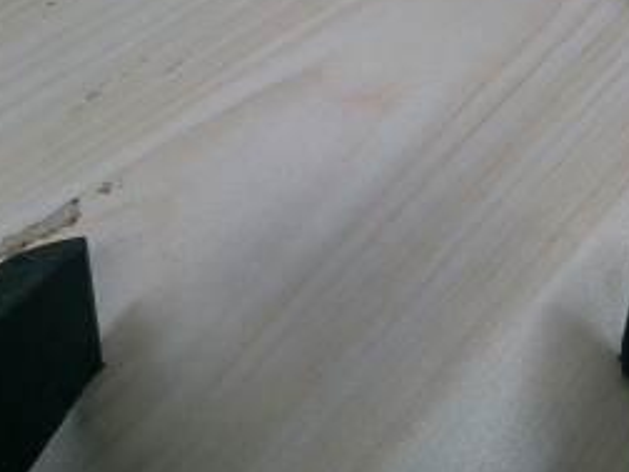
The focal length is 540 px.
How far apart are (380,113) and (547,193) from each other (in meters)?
0.040

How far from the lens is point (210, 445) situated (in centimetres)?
9.2

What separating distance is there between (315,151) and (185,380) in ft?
0.177

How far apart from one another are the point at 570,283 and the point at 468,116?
0.043 m

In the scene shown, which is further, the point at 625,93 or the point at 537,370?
the point at 625,93

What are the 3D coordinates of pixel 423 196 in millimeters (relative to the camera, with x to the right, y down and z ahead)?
(23, -8, 113)

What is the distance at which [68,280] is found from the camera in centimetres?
7.7

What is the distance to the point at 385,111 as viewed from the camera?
122mm

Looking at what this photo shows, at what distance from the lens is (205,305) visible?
4.03 inches

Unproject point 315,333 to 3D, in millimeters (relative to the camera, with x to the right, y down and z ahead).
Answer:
(0, 18, 100)

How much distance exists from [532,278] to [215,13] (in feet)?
0.320

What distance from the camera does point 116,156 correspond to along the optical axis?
0.116 m

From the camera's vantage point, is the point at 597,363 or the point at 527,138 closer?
the point at 597,363

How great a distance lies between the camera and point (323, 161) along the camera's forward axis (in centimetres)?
11.6

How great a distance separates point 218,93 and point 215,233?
0.117 feet

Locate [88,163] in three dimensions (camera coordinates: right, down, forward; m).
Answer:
(-0.048, -0.016, 0.115)

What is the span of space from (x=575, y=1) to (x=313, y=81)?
73 millimetres

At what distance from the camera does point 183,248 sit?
0.107m

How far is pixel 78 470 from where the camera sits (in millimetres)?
90

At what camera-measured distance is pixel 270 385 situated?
3.79 inches
